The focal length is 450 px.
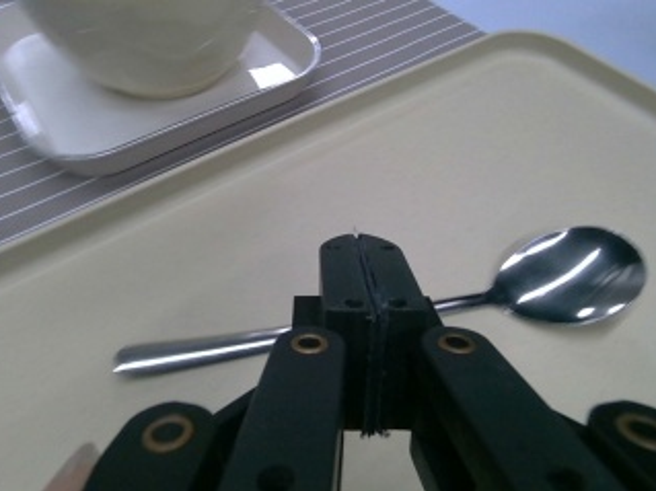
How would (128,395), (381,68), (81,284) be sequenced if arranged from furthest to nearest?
(381,68) → (81,284) → (128,395)

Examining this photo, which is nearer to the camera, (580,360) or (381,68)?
(580,360)

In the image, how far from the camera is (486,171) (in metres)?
0.21

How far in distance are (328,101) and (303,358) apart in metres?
0.19

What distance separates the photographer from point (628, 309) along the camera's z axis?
174 millimetres

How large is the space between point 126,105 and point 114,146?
30 mm

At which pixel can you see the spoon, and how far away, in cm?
(570, 276), 17.2 cm

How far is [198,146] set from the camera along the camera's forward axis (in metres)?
0.21

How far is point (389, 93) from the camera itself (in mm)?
234

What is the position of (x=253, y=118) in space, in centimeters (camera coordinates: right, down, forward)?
(-3.8, -6.5, 22.6)

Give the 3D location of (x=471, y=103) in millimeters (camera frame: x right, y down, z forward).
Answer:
(76, -76, 241)

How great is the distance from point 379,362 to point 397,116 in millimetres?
177

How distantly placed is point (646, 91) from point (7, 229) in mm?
317

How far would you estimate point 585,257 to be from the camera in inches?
6.91

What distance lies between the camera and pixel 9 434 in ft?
0.43

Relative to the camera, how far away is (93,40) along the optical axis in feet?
0.58

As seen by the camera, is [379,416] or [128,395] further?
[128,395]

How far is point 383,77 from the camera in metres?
0.26
